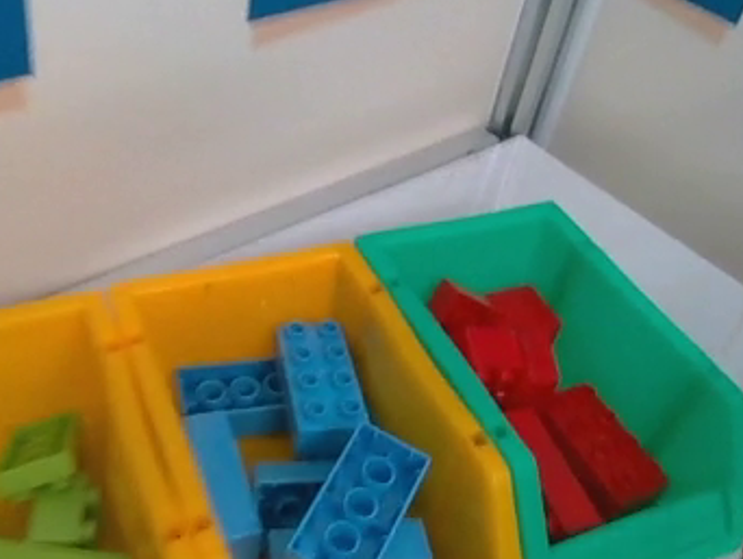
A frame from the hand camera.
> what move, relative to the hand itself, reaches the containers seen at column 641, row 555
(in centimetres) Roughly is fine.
right: 14 cm, down: 19 cm, forward: 19 cm
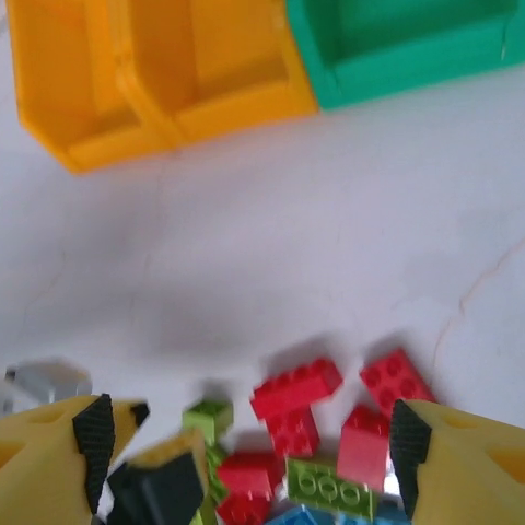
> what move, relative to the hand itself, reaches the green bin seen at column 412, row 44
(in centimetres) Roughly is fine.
right: 9 cm, up: 7 cm, forward: 20 cm
